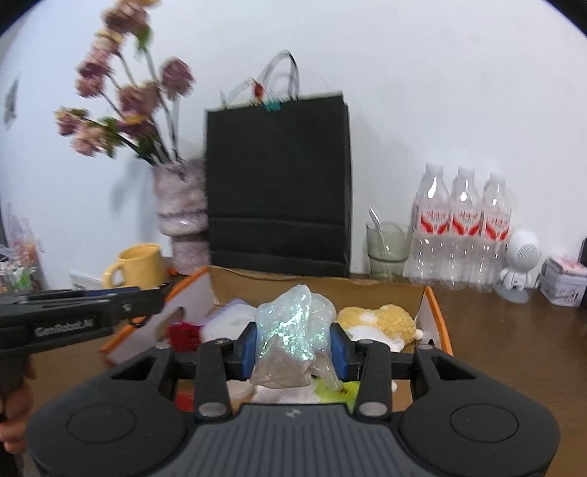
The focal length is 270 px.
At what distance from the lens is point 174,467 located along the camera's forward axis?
36 millimetres

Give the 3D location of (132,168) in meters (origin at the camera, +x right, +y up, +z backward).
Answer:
(-0.464, 0.274, -0.650)

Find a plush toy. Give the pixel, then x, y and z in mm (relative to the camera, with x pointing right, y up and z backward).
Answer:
(378,321), at (94, -64, -292)

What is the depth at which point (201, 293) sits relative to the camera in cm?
40.3

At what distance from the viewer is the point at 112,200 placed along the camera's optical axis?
0.718 m

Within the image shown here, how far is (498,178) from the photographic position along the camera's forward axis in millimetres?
373

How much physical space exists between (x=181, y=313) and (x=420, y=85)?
1.825ft

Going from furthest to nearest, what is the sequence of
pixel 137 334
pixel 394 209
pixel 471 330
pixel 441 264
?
pixel 394 209, pixel 441 264, pixel 471 330, pixel 137 334

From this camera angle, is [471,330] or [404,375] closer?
[404,375]

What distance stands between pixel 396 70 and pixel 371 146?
0.164 meters

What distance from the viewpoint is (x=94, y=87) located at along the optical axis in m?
0.355

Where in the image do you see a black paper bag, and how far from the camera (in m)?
[278,183], 0.428 m

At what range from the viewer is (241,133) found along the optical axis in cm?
41.9

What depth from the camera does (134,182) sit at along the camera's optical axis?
2.180 ft

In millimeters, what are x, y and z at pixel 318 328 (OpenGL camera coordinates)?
(12, -32, -133)

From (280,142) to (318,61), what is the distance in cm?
20.9

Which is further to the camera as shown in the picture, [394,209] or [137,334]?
[394,209]

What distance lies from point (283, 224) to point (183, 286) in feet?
0.625

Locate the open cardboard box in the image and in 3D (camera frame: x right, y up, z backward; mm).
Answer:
(433, 312), at (162, -56, -287)

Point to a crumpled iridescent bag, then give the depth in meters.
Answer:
(295, 338), 0.128 meters

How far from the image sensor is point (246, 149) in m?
0.426
